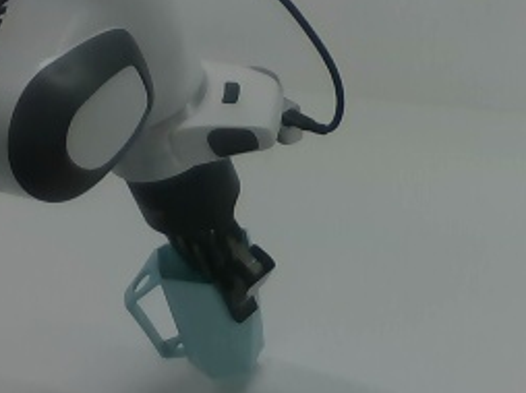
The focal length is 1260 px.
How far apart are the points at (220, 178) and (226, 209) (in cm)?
2.6
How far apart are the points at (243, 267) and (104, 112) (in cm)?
20.2
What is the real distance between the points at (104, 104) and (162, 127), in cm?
8.3
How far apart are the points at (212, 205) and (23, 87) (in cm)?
20.3
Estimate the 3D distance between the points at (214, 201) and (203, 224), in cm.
1.9
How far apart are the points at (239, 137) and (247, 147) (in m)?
0.011
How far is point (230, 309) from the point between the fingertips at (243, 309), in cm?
1.8
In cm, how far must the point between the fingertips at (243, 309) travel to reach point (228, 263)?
6.9
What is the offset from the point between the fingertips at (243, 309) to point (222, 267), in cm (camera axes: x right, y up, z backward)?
-1.3, 3.7, 5.8
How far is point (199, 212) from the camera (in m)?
0.865
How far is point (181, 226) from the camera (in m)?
0.871
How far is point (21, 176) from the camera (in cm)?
71.3
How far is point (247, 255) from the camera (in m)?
0.889
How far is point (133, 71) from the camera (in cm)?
74.5
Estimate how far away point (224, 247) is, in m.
0.886
